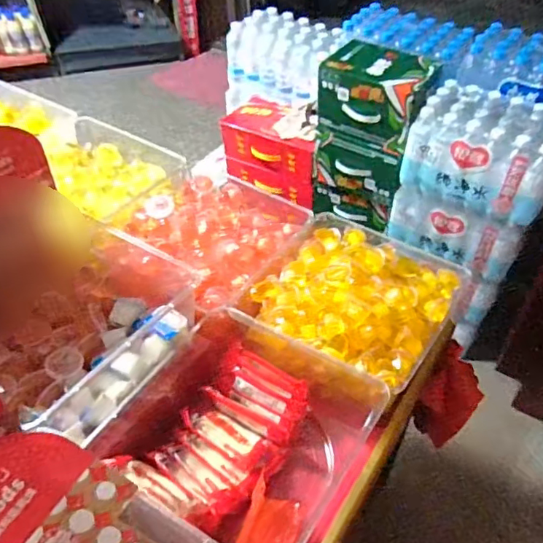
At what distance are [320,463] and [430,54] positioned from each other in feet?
3.819

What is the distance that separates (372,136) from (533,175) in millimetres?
430

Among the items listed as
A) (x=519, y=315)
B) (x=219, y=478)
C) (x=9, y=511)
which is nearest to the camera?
(x=9, y=511)

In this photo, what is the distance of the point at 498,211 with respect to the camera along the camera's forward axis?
1.258 metres

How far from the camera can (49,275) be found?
814mm

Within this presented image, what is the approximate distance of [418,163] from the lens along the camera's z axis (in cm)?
132.9

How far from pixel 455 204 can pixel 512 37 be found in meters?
0.469

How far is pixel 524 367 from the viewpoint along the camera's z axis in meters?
1.539

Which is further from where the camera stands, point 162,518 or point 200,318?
point 200,318

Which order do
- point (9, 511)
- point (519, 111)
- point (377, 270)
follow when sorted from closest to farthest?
1. point (9, 511)
2. point (377, 270)
3. point (519, 111)

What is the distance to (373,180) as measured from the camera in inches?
58.08

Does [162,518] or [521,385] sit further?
[521,385]

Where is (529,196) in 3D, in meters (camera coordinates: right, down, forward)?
(0.634, -0.181, 1.204)

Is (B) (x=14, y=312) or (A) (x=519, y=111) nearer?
(B) (x=14, y=312)

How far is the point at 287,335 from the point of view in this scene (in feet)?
2.495

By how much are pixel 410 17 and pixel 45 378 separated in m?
1.367

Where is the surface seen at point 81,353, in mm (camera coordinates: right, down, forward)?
(-275, 125, 768)

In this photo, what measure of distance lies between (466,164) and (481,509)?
38.28 inches

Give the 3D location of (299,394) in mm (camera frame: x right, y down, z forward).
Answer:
(45, 189, 751)

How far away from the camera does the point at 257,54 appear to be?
5.676 feet

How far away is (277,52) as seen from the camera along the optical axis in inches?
66.66

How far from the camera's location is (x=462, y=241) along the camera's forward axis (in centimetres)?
137.8
